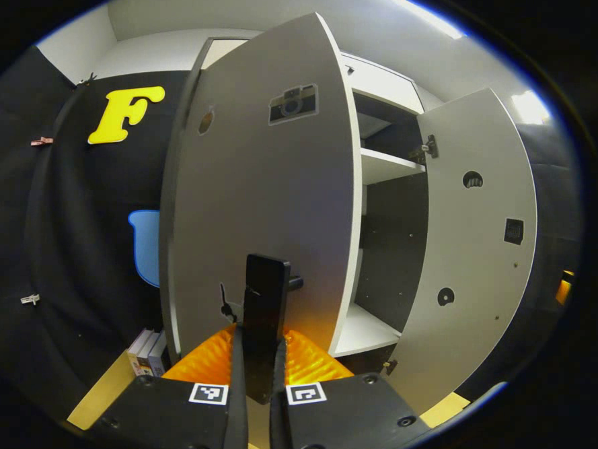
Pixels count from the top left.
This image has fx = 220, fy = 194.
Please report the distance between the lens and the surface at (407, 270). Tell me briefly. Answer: Its depth is about 278 mm.
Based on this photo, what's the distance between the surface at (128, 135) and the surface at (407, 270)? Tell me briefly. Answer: About 724 mm apart.
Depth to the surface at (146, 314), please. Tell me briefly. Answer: The surface at (146, 314) sits about 448 mm away.
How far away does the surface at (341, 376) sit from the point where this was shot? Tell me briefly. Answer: Estimated at 70 mm.
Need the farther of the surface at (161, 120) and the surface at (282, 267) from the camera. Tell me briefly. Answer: The surface at (161, 120), it's more distant.
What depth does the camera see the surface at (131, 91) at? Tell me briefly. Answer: I'd say 387 mm.
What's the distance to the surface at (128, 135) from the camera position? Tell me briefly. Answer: I'd estimate 409 mm.
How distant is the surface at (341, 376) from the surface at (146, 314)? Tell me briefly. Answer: About 622 mm.
